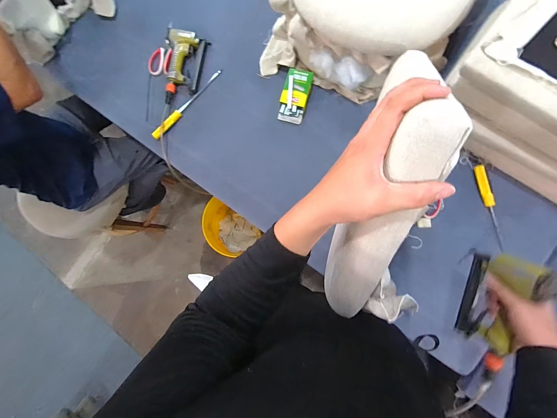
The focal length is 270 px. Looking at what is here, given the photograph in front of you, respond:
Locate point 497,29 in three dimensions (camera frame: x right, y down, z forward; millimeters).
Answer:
(426, -349, 520)

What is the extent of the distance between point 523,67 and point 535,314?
446mm

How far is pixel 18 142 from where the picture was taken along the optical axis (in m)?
0.841

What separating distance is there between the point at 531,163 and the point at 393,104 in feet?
2.153

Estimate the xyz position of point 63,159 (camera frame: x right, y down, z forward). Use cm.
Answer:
(-78.8, -18.0, 97.8)

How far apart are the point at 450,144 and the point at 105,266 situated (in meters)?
1.981

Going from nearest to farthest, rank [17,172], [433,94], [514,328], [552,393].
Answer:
[433,94] < [552,393] < [514,328] < [17,172]

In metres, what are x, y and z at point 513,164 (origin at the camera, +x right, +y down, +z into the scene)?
(0.612, -0.116, 0.697)

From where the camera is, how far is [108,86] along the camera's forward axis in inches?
34.42

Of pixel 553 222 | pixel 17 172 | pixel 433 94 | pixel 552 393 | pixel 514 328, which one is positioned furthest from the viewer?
pixel 17 172

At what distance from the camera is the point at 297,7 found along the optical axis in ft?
2.215

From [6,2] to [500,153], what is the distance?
56.71 inches

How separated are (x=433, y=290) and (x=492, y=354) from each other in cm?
22.9

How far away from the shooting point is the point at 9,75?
0.654 meters

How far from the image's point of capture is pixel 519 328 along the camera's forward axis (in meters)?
0.433

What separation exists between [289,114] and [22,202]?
114.5 centimetres

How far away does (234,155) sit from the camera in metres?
0.884

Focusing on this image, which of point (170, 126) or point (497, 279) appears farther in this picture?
point (170, 126)

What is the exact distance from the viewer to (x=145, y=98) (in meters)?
0.890

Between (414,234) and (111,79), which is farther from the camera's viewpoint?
(111,79)

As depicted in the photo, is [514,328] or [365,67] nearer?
[514,328]

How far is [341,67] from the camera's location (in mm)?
713

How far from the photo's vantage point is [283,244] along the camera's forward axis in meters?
0.326
